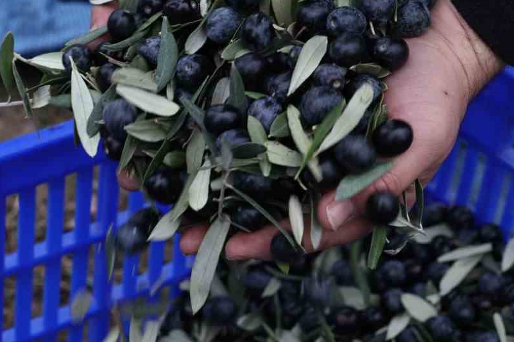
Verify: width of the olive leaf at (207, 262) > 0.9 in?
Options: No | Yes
No
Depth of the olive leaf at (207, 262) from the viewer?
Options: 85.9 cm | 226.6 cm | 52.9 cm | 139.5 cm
85.9 cm
